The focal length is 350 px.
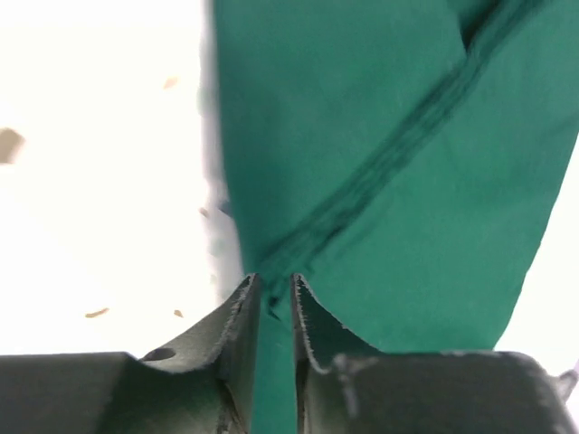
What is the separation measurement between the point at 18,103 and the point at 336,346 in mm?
160

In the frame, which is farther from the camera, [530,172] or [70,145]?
[530,172]

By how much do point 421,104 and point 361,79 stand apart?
4.4cm

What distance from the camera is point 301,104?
18.9cm

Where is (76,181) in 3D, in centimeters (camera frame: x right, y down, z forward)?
(-10.3, -1.8, 16.4)

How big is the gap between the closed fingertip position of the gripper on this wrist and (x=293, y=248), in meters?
0.070

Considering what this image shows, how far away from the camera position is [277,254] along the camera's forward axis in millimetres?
215

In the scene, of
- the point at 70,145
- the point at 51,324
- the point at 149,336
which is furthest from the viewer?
the point at 149,336

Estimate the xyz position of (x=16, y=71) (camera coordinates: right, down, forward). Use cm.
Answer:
(-11.2, -6.0, 14.0)

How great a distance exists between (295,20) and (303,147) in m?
0.064

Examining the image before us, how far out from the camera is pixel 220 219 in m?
0.208

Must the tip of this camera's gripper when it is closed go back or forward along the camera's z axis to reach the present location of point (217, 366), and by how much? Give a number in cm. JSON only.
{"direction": "back", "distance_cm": 8.6}

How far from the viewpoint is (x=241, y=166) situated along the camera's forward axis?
19.3cm

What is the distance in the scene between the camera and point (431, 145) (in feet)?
0.744

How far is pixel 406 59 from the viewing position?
20.1cm

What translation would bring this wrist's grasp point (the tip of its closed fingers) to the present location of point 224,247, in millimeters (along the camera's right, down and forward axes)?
(-35, -8, 68)

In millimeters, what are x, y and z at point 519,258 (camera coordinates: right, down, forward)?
(196, 33, 304)

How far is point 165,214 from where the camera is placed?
191 mm

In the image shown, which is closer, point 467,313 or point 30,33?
point 30,33

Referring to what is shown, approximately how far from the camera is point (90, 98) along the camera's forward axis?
155mm

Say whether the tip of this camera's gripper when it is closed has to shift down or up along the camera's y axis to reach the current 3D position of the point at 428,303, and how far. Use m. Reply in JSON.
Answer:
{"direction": "down", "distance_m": 0.042}

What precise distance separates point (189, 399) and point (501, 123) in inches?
10.74

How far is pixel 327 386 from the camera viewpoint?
44mm

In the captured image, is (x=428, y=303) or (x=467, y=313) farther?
(x=467, y=313)

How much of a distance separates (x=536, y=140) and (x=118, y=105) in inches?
11.27

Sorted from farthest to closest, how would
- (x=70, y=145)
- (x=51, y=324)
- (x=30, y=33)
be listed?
(x=51, y=324) > (x=70, y=145) > (x=30, y=33)

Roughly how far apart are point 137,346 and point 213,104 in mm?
150
